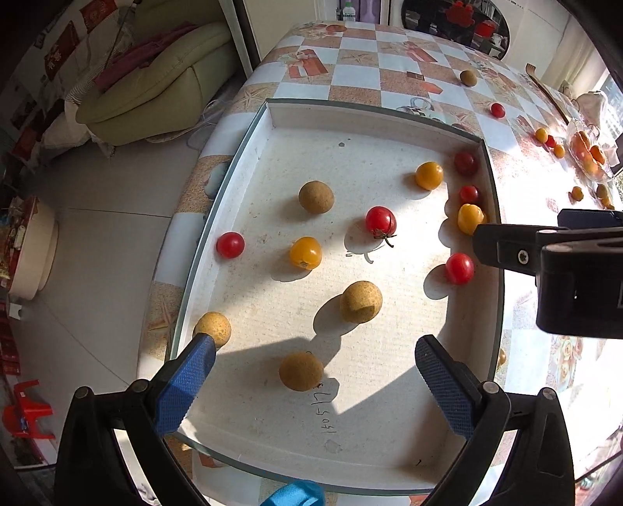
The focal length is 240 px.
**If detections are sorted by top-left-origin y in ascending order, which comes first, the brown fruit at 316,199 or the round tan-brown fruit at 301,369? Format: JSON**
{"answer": "the brown fruit"}

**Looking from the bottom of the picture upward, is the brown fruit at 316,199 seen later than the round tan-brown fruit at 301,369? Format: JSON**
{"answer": "yes"}

